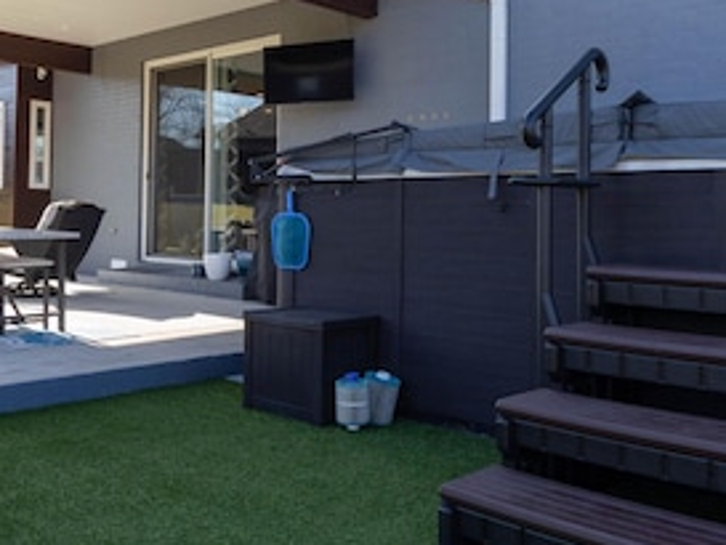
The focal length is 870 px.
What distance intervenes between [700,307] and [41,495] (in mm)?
2470

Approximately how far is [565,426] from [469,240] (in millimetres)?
1565

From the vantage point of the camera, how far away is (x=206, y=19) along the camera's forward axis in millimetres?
8557

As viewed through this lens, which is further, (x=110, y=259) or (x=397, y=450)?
(x=110, y=259)

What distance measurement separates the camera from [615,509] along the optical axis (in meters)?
2.64

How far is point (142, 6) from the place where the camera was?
8021 millimetres

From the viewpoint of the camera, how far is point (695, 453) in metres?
2.60

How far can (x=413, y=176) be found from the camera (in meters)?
4.46

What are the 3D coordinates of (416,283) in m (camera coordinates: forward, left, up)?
(4.47, -0.25, -0.04)

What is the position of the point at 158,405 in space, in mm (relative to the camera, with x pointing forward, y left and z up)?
(4562, 1092, -696)

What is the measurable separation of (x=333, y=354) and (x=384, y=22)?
3.71m

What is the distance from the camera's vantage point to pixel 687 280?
3205 millimetres

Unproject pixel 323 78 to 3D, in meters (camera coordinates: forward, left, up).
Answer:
(7.37, 0.36, 1.67)

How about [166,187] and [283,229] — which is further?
[166,187]

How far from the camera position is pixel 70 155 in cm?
1022

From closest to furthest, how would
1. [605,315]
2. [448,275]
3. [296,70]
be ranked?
[605,315] → [448,275] → [296,70]

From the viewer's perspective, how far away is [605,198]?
3.82 meters

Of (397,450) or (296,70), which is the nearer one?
(397,450)

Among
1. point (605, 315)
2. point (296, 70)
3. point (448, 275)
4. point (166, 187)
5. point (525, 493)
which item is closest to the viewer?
point (525, 493)

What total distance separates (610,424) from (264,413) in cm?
218

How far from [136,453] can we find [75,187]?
711cm

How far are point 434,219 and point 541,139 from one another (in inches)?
39.1

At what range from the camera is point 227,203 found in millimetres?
8578
